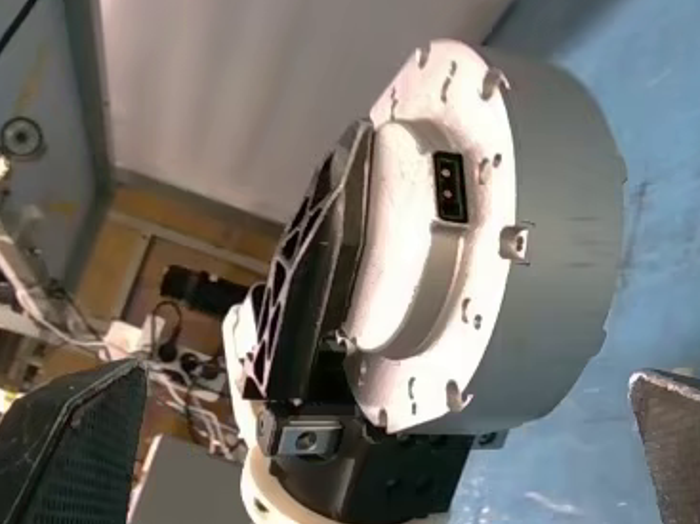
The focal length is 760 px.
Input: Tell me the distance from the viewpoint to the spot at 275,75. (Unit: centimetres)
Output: 101.2 centimetres, roughly.
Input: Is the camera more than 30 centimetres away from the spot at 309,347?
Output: no
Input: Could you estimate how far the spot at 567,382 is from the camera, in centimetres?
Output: 13.9 centimetres.
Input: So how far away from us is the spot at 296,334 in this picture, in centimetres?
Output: About 19.0 centimetres.
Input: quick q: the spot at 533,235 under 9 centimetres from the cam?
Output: no
